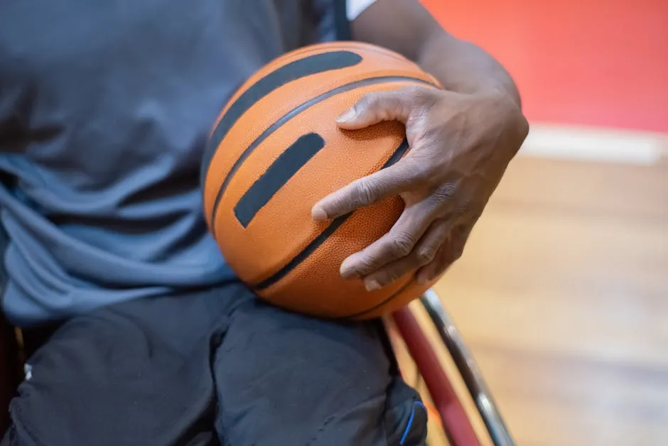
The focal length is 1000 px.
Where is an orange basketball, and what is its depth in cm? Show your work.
Location: (303, 170)
Opposite edges: (294, 309), (318, 45)
Span in pixels = √((318 − 294)² + (309 − 45)²) = 265 px
Actual span ≈ 23.2 cm
Depth = focal length × actual span ÷ span in pixels = 1000 × 23.2 ÷ 265 = 87.5 cm
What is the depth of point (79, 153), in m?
0.98
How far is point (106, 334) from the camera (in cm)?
93.8
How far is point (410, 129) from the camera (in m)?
0.85
